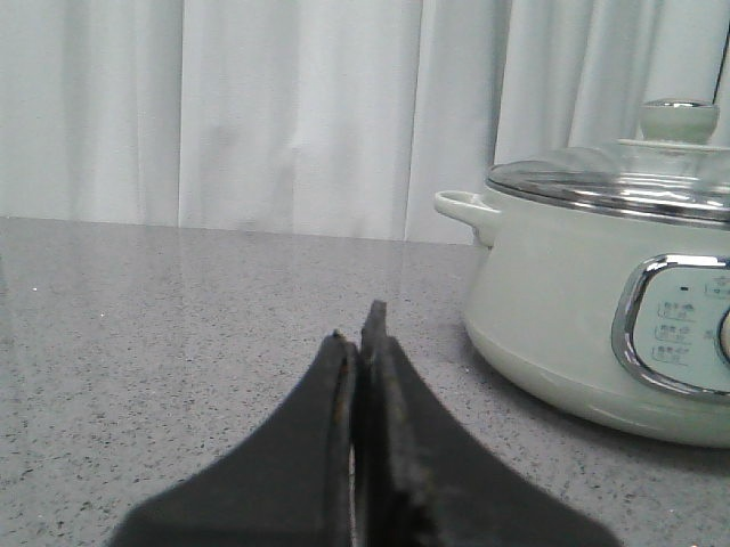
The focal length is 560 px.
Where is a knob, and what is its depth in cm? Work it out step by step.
Location: (675, 120)
Endpoints: (677, 142), (680, 99)
Size in pixels = √((680 - 677)² + (142 - 99)²) = 43 px
Real size ≈ 2.7 cm
Distance from the camera = focal length × real size / size in pixels = 560 × 2.7 / 43 = 35.2 cm
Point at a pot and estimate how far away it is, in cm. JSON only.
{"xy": [597, 307], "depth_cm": 30.6}
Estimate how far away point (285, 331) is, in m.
0.46
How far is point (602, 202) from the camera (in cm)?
30.2
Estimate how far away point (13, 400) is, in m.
0.33
